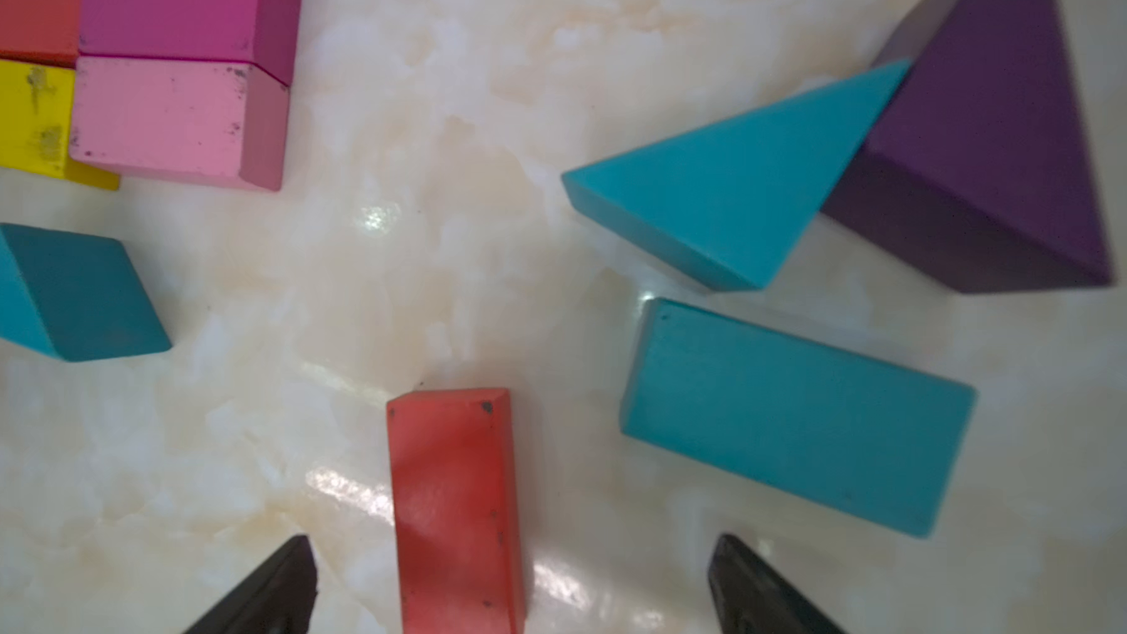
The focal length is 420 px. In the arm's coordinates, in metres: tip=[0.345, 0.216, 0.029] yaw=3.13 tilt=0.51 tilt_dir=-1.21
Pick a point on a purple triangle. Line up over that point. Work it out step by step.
Purple triangle: at (966, 188)
Going straight down, the gripper lands at: (521, 545)
Offset right in the picture ≈ 0.077 m
Offset up in the picture ≈ 0.072 m
Picture right, in the arm's axes = (cos(yaw), sin(yaw)) = (cos(3.13), sin(3.13)) = (-1.000, 0.012)
Picture up, in the arm's axes = (-sin(yaw), cos(yaw)) = (-0.012, -1.000)
Move = offset right × picture right + offset up × picture up = 0.077 × (-1.000, 0.012) + 0.072 × (-0.012, -1.000) = (-0.078, -0.071) m
New position = tip + move = (0.345, 0.216) + (-0.078, -0.071) = (0.267, 0.145) m
Distance to move = √((-0.078)² + (-0.071)²) = 0.105 m
Lined up before the move (within 0.02 m)? 0.105 ≥ 0.02, so no
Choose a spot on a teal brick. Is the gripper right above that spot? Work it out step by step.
Teal brick: at (845, 428)
Going straight down, the gripper lands at: (521, 545)
Offset right in the picture ≈ 0.068 m
Offset up in the picture ≈ 0.032 m
Picture right, in the arm's axes = (cos(yaw), sin(yaw)) = (cos(3.13), sin(3.13)) = (-1.000, 0.012)
Picture up, in the arm's axes = (-sin(yaw), cos(yaw)) = (-0.012, -1.000)
Move = offset right × picture right + offset up × picture up = 0.068 × (-1.000, 0.012) + 0.032 × (-0.012, -1.000) = (-0.068, -0.031) m
New position = tip + move = (0.345, 0.216) + (-0.068, -0.031) = (0.277, 0.185) m
Distance to move = √((-0.068)² + (-0.031)²) = 0.075 m
Lined up (within 0.02 m)? 0.075 ≥ 0.02, so no
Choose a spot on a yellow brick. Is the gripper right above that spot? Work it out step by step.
Yellow brick: at (26, 99)
Going straight down, the gripper lands at: (521, 545)
Offset right in the picture ≈ -0.153 m
Offset up in the picture ≈ 0.113 m
Picture right, in the arm's axes = (cos(yaw), sin(yaw)) = (cos(3.13), sin(3.13)) = (-1.000, 0.012)
Picture up, in the arm's axes = (-sin(yaw), cos(yaw)) = (-0.012, -1.000)
Move = offset right × picture right + offset up × picture up = -0.153 × (-1.000, 0.012) + 0.113 × (-0.012, -1.000) = (0.152, -0.115) m
New position = tip + move = (0.345, 0.216) + (0.152, -0.115) = (0.497, 0.101) m
Distance to move = √(0.152² + (-0.115)²) = 0.191 m
Lined up (within 0.02 m)? 0.191 ≥ 0.02, so no
